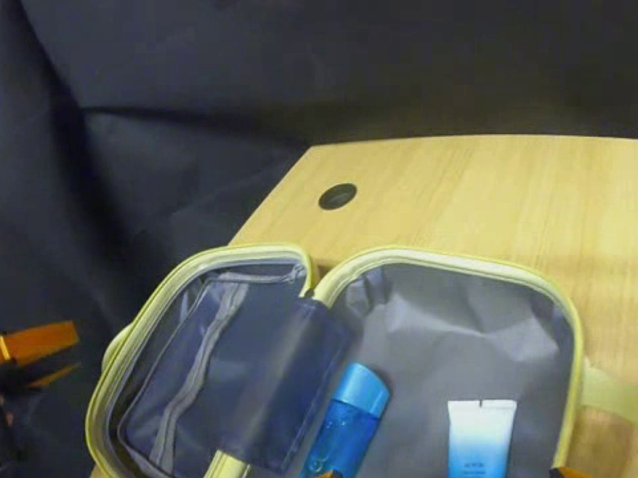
<question>Estimate the camera's range to the point at (523, 328).</question>
<answer>~11.1in</answer>
<question>Estimate the camera's range to the point at (605, 121).</question>
<answer>~15.6in</answer>
<question>Estimate the camera's range to the point at (126, 321).</question>
<answer>~37.7in</answer>
<question>Estimate the camera's range to the point at (219, 171).</question>
<answer>~28.3in</answer>
